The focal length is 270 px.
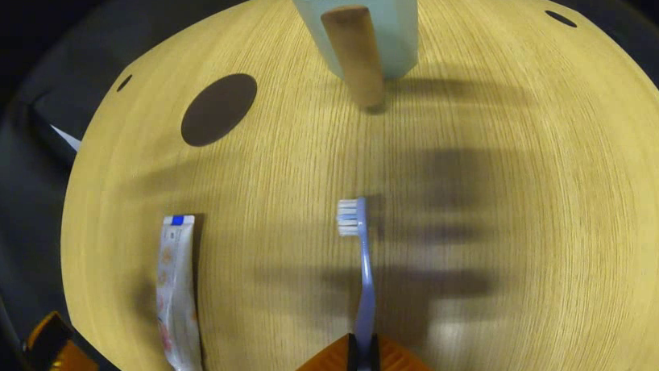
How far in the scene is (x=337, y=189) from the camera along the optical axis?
16.7cm

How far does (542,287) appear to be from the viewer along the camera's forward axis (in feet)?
0.355

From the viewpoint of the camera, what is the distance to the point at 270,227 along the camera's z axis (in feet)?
0.565

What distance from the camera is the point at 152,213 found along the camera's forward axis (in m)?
0.218

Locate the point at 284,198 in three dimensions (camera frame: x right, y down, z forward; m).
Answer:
(-0.031, 0.009, 0.176)

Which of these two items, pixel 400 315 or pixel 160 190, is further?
pixel 160 190

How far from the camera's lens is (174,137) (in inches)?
9.61

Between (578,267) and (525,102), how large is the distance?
146 mm

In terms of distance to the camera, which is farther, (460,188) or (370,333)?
(460,188)

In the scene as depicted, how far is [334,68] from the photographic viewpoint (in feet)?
0.634

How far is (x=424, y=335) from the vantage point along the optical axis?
0.398 ft

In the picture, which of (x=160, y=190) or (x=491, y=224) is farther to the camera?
(x=160, y=190)

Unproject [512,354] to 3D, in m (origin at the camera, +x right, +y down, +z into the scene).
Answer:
(0.116, 0.116, 0.098)

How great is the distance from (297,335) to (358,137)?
0.158 m

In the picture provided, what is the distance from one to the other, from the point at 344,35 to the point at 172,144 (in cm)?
22.4

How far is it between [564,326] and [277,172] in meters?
0.240

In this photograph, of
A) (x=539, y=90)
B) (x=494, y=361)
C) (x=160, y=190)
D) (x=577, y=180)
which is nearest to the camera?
(x=494, y=361)

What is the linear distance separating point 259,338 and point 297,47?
296mm

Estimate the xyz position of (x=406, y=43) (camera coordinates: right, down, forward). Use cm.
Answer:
(4.9, -11.7, 15.3)

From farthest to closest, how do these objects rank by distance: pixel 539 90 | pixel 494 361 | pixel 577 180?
pixel 539 90 > pixel 577 180 > pixel 494 361

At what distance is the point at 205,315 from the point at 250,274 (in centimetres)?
6.4

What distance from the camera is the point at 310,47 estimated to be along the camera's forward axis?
0.228 m

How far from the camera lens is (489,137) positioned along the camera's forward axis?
0.151m
